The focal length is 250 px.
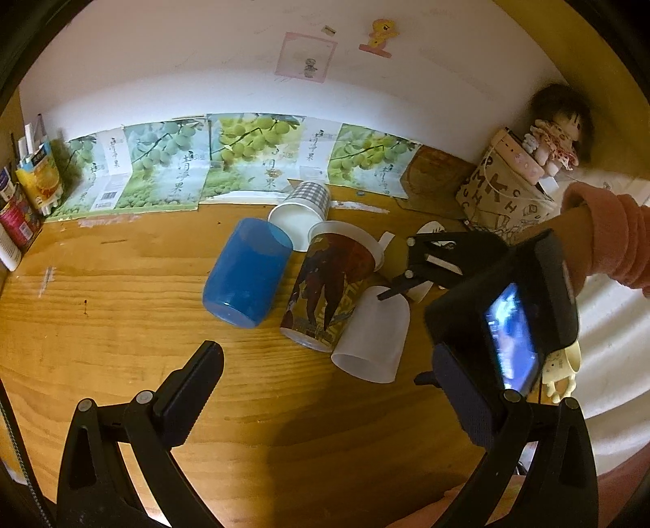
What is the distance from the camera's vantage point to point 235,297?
217 mm

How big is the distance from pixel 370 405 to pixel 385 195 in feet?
1.181

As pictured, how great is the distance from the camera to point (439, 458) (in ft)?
0.700

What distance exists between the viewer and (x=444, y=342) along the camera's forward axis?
107 mm

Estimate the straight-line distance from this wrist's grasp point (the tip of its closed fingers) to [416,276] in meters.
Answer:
0.109

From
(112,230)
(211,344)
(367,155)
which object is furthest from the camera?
(367,155)

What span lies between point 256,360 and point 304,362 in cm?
5.0

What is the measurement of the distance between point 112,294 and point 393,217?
0.440m

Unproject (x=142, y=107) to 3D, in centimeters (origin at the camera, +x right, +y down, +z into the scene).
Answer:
(-27.9, -25.0, 23.9)

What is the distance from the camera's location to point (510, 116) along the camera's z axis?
332mm

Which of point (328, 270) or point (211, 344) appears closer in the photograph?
point (211, 344)

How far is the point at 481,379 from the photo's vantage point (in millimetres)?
74

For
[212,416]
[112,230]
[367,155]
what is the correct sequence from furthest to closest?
[367,155], [112,230], [212,416]

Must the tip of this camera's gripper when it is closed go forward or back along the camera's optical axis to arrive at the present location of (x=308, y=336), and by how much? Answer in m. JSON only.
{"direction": "forward", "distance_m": 0.080}

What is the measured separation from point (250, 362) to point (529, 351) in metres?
0.239

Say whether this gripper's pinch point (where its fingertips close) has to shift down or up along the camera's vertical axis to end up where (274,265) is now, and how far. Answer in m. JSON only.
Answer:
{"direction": "up", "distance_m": 0.041}

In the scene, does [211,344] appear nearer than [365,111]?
Yes

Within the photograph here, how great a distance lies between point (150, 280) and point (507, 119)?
675mm

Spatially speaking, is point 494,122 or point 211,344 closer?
point 211,344

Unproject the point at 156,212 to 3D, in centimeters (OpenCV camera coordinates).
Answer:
(-24.9, -8.6, 29.9)

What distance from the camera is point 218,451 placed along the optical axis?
17.6cm

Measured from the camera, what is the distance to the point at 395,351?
0.229 m

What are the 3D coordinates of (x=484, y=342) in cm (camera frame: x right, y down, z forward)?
(7.1, 3.2, 9.1)

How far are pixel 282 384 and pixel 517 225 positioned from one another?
1.799 feet

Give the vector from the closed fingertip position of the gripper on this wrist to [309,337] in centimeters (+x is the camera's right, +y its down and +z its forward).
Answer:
(-1.4, 2.3, 8.2)

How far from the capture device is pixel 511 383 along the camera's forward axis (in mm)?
92

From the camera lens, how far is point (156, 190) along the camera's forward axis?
32.0 cm
